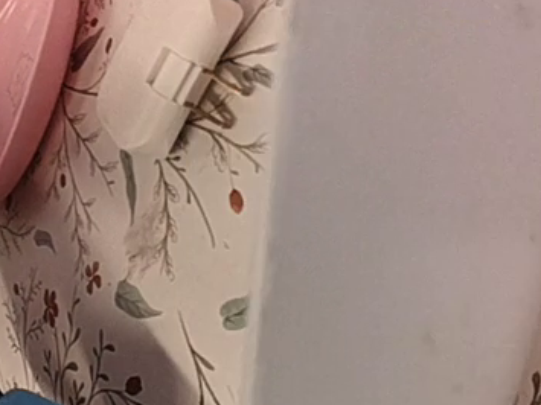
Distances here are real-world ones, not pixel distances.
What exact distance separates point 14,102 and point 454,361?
0.332 metres

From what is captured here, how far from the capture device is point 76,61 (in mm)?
267

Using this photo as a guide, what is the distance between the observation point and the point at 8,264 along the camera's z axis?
0.290 meters

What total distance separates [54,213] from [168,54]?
0.408 ft

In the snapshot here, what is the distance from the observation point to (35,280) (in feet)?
0.846

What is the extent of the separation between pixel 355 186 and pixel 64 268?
0.219 meters

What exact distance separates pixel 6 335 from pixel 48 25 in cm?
17.9

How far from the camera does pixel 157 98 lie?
0.564 ft

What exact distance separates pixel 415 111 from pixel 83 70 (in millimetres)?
249

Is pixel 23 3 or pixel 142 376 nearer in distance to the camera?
pixel 142 376

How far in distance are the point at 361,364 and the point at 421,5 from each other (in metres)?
0.036

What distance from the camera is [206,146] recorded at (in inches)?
7.05

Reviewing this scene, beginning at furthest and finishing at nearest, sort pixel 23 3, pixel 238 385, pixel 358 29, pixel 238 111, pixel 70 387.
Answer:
pixel 23 3
pixel 70 387
pixel 238 111
pixel 238 385
pixel 358 29

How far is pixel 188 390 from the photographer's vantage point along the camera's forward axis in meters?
0.166

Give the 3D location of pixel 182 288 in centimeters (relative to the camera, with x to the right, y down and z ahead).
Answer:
(-3.1, 2.9, 17.6)

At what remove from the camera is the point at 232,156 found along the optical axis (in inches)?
6.68

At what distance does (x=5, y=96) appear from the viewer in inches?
12.96

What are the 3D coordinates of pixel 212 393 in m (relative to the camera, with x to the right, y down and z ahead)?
(-0.019, 0.061, 0.158)

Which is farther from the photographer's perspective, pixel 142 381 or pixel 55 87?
pixel 55 87

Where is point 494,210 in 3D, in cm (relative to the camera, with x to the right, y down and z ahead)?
(2.2, 0.0, 4.7)

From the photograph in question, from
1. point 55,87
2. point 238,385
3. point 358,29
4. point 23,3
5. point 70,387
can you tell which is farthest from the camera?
point 23,3

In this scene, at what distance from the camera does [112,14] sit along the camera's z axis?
250 mm

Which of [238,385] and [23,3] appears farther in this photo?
[23,3]
